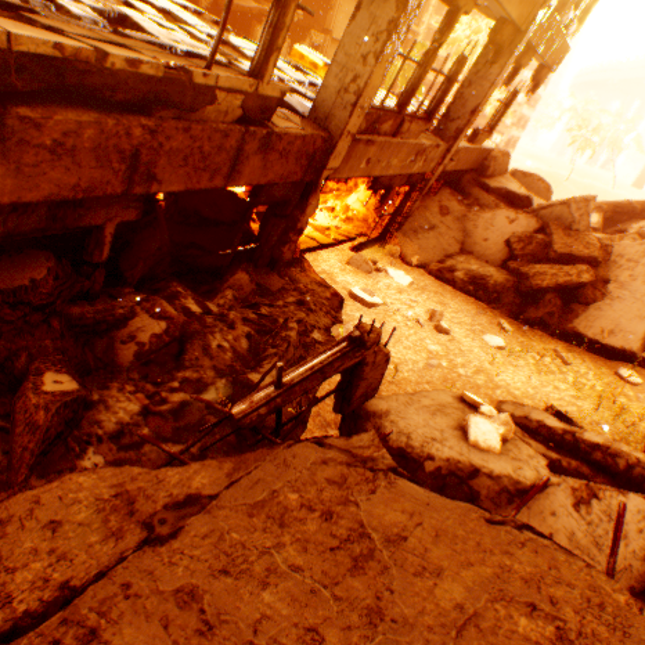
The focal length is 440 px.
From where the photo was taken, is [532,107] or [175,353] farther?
[532,107]

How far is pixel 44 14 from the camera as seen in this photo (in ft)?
13.4

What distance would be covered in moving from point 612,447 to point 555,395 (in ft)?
7.66

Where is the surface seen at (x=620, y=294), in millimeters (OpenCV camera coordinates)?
(6751, -658, 10302)

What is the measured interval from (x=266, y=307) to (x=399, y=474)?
12.6 ft

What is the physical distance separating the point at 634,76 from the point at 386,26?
298 ft

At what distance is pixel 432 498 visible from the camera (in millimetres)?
2658

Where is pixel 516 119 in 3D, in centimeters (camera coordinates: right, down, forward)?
(2690, -2825, 6187)

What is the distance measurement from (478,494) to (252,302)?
3.70 meters

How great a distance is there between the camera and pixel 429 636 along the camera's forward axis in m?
1.88

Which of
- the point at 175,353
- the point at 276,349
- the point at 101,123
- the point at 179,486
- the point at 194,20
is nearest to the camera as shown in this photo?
the point at 179,486

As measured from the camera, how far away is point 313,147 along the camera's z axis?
18.3ft

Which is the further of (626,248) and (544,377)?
(626,248)

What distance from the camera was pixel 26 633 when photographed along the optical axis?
189 centimetres

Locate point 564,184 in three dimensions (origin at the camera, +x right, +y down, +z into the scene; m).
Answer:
(30.02, -17.26, 55.98)

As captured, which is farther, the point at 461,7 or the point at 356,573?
the point at 461,7

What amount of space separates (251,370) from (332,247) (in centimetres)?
572

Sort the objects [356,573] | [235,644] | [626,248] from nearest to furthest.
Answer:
1. [235,644]
2. [356,573]
3. [626,248]

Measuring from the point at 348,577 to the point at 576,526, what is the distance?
3.36 meters

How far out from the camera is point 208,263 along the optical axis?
6.68 metres

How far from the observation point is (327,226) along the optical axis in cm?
1098

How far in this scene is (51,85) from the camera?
2807mm

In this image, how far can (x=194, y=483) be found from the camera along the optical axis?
277cm
